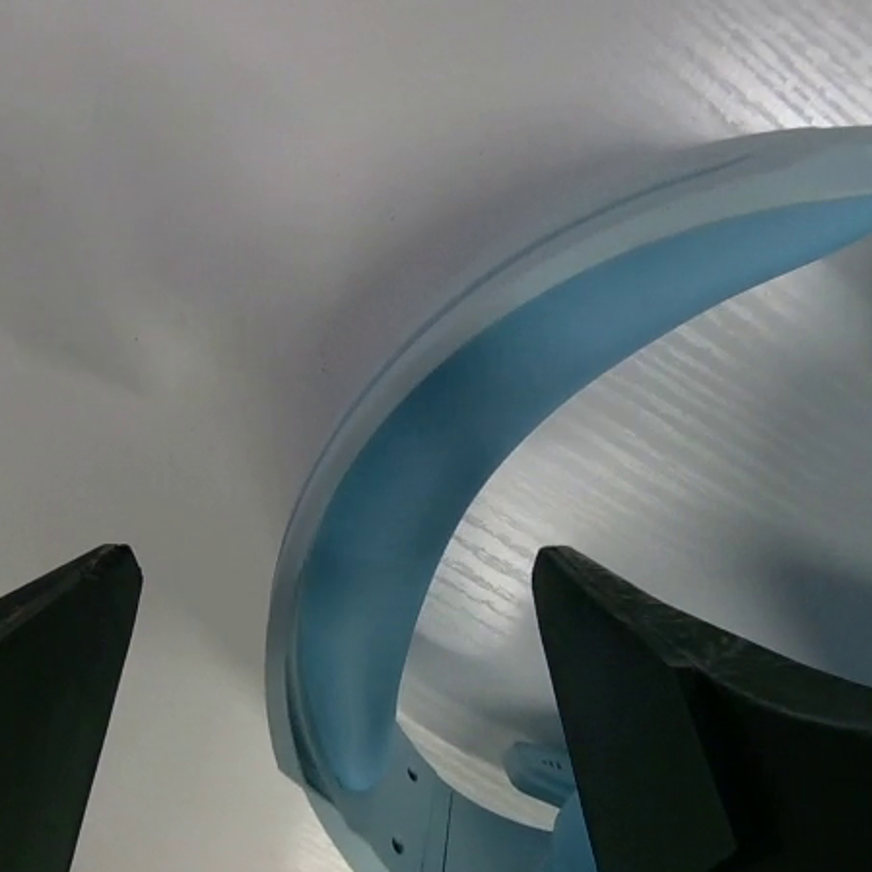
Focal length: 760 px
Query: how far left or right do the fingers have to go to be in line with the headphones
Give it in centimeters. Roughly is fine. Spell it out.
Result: Right: six centimetres
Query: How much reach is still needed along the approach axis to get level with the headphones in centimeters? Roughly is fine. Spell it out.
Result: One centimetre
